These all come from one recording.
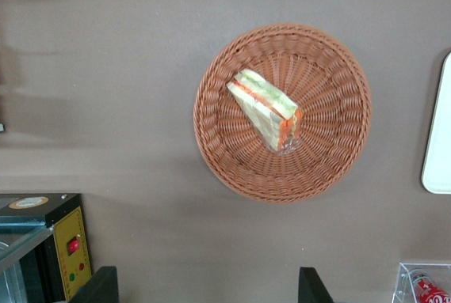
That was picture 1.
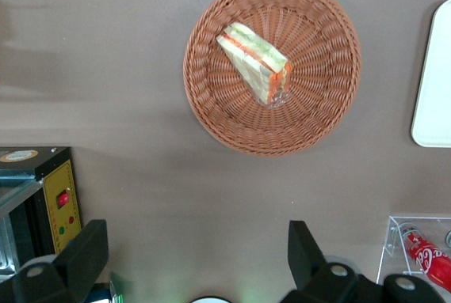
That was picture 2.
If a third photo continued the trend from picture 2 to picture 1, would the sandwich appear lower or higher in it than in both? lower
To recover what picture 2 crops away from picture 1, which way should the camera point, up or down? up
